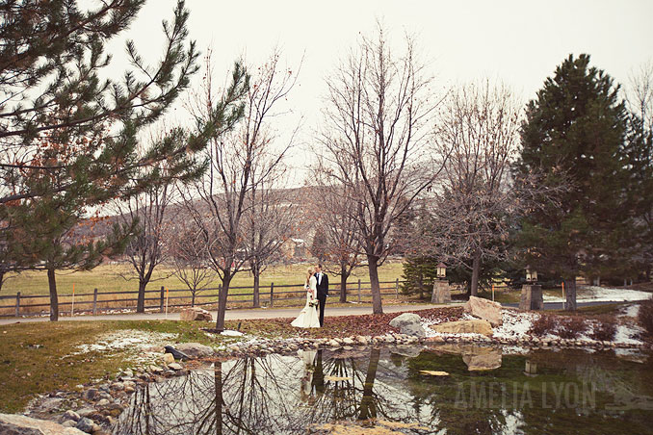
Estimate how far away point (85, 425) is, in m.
5.926
